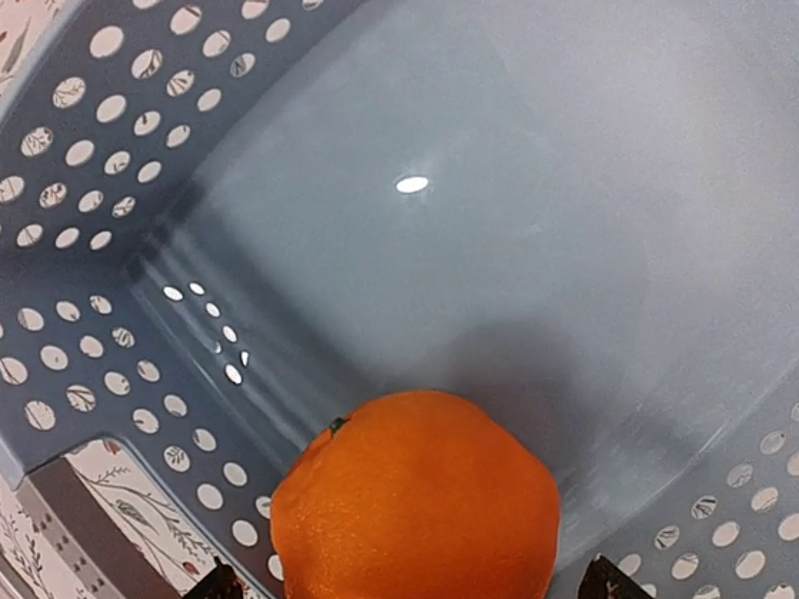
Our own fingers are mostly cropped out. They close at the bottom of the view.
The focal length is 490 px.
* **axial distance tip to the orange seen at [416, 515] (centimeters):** 0.6
